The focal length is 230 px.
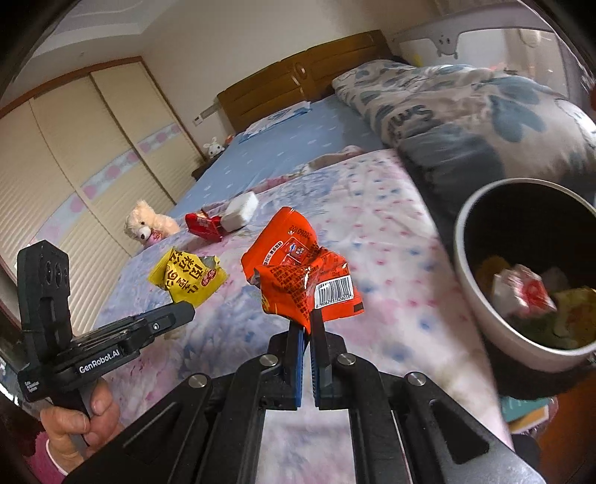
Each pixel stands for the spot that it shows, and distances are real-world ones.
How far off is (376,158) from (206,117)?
97.51 inches

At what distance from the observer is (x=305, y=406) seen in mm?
138

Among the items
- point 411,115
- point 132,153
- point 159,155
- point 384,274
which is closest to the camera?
point 384,274

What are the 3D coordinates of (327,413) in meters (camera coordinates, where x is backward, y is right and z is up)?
(-0.128, 0.017, -0.107)

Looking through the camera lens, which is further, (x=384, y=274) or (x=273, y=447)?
(x=384, y=274)

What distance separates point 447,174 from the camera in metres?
0.280

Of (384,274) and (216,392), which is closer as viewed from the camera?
(216,392)

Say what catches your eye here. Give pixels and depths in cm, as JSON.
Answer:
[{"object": "teddy bear", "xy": [145, 223], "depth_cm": 59.5}, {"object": "white trash bin", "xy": [480, 305], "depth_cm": 11.8}, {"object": "orange snack wrapper", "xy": [301, 275], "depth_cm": 10.8}]

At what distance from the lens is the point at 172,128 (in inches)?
77.57

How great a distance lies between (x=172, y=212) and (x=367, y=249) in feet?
3.892

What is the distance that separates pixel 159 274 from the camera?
179 mm

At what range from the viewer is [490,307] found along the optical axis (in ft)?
0.361

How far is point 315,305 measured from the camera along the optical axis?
109 mm

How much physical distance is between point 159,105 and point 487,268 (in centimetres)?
293.6

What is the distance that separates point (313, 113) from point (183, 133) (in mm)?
1690

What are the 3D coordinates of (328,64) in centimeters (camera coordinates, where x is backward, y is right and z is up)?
(-156.4, 23.3, 175.7)

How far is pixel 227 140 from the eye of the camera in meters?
2.159

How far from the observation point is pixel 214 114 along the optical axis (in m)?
2.020
